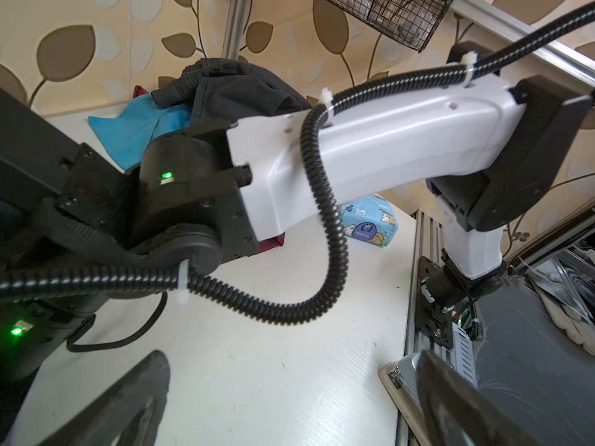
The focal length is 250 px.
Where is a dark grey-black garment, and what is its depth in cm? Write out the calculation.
Pixel: (231, 90)
Edge pixels: (151, 96), (287, 84)
Size in pixels = sqrt((287 - 151)^2 + (96 - 84)^2) = 137 px
Physical size: about 26.4 cm
Distance = focal length * physical size / size in pixels = 250 * 26.4 / 137 = 48.2 cm
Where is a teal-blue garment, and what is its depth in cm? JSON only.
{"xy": [127, 132], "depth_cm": 46.8}
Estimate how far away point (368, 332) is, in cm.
39.9
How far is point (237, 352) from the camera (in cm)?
30.5
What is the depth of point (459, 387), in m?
0.073
